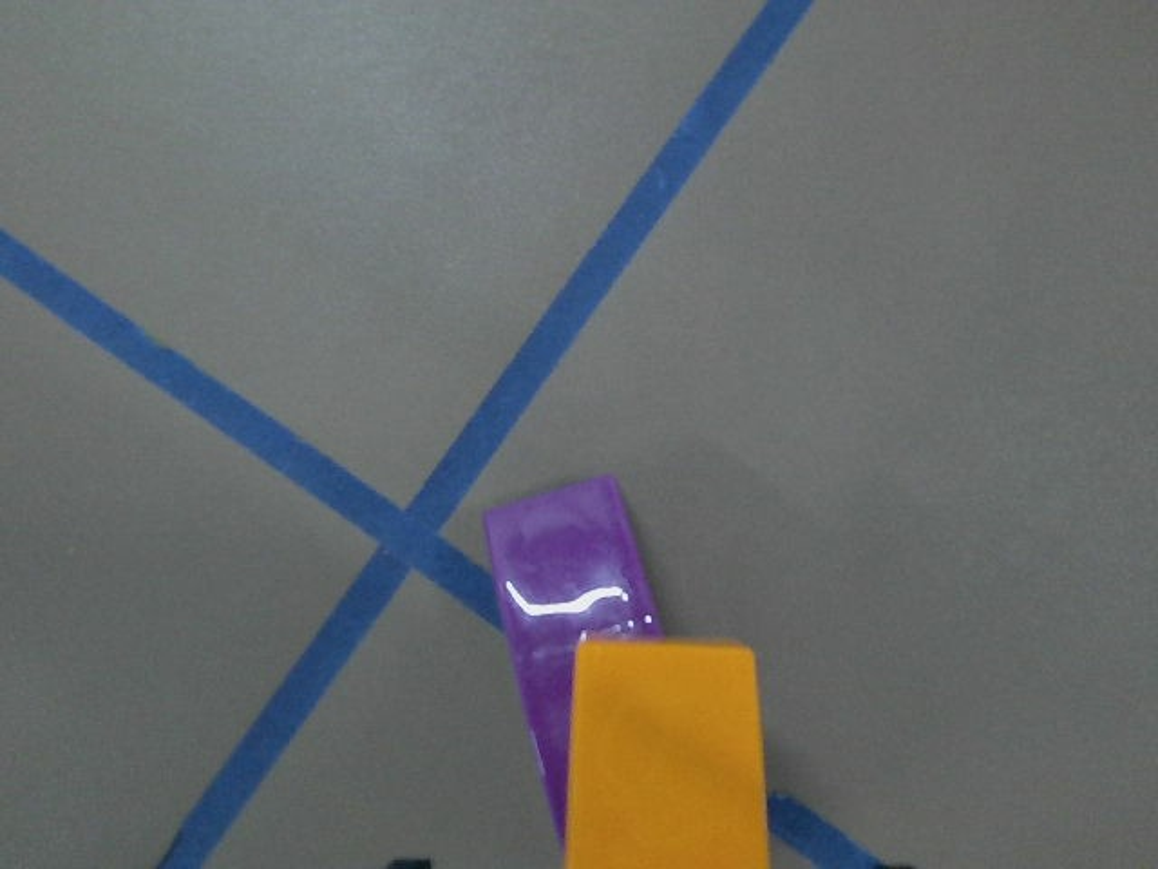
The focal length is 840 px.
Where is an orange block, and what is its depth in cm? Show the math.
Position in the image: (664, 786)
Endpoints: (570, 754), (762, 754)
Size in pixels = 762 - 570 = 192 px
Real size ~ 3.1 cm
Depth = focal length * real size / size in pixels = 840 * 3.1 / 192 = 13.6 cm
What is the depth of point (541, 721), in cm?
17.2
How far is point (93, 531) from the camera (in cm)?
20.9
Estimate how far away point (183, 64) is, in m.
0.221
